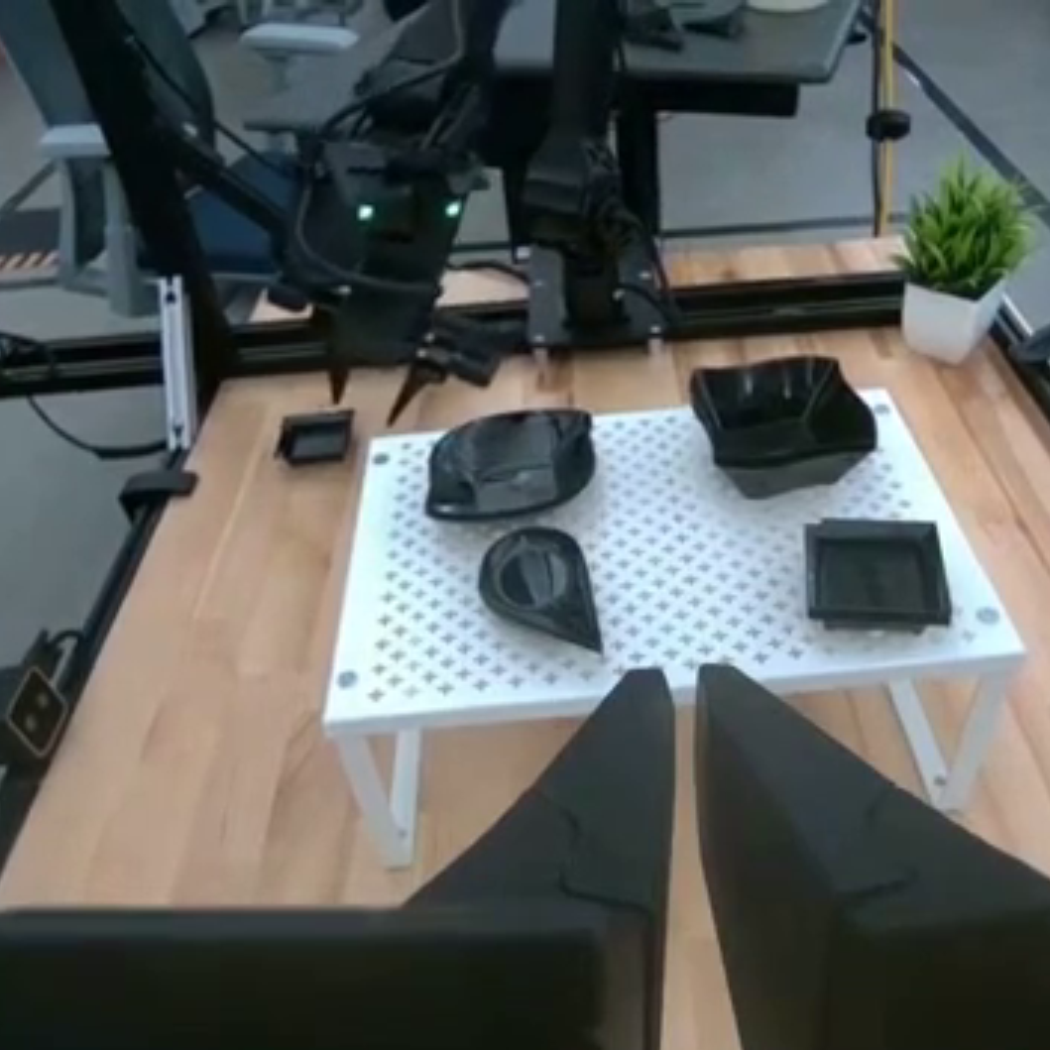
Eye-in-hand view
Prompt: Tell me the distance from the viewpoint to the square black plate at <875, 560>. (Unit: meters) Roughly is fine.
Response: 0.46 m

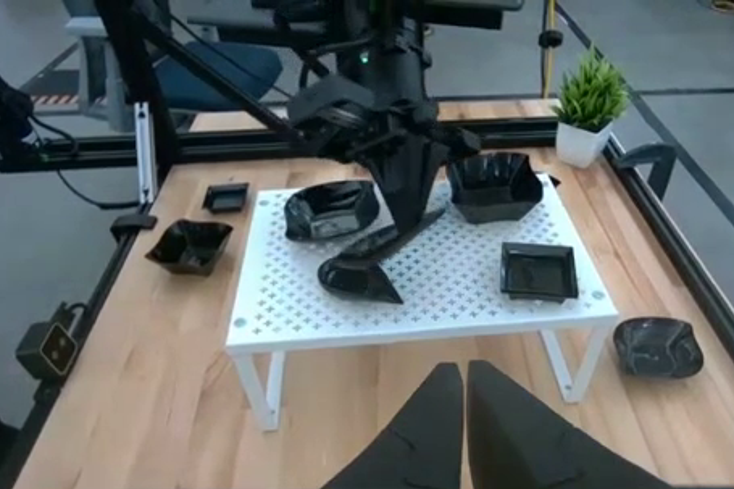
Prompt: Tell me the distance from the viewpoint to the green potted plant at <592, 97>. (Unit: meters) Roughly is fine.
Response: 0.76 m

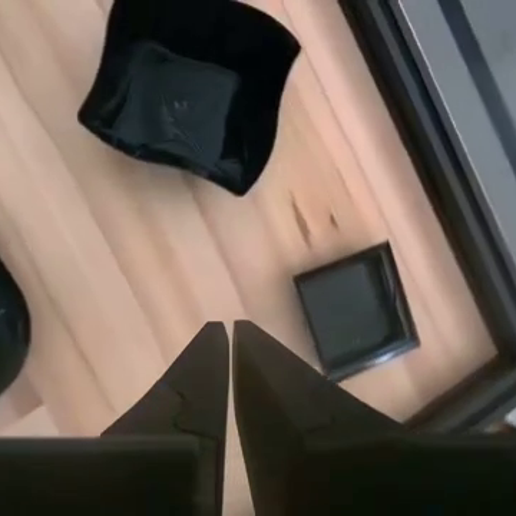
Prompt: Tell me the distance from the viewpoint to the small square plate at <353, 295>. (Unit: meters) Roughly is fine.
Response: 0.26 m

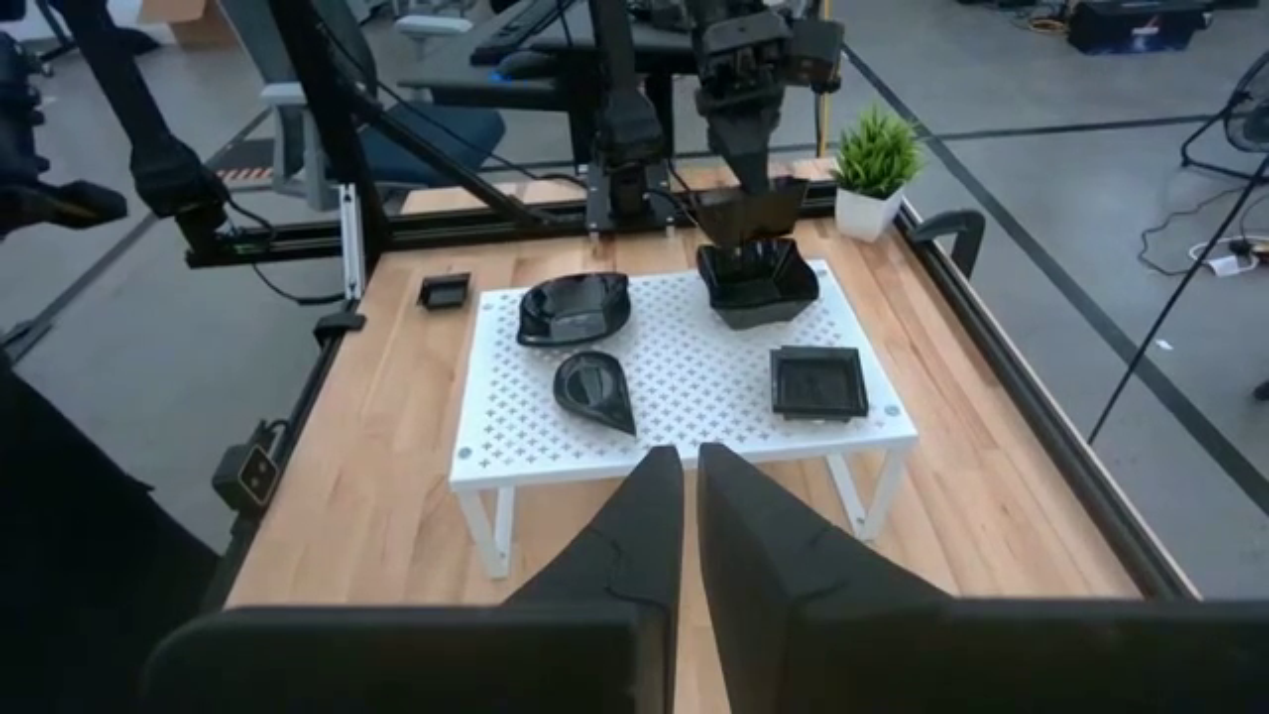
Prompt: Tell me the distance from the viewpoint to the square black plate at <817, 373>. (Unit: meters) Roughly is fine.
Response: 0.46 m

